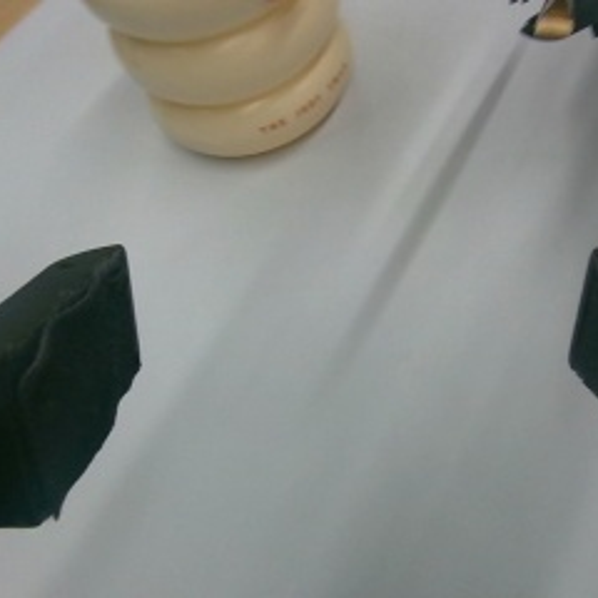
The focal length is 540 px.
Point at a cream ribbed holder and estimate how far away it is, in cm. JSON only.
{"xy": [240, 63], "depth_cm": 21.3}
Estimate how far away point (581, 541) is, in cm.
16.3
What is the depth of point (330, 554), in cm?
17.6
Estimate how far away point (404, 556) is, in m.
0.171
